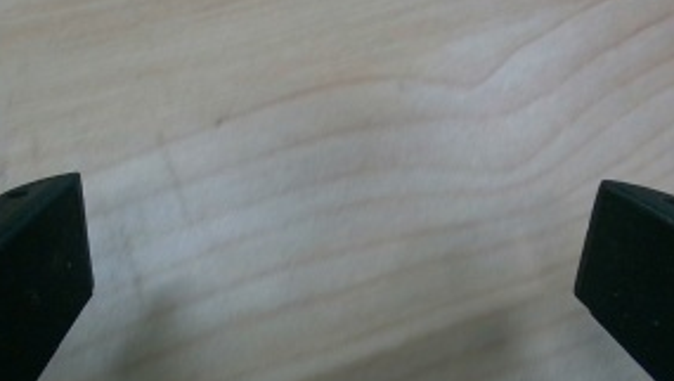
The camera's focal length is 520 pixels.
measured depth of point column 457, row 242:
120 millimeters
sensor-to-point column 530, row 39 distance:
146 millimeters
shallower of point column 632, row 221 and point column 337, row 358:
point column 632, row 221
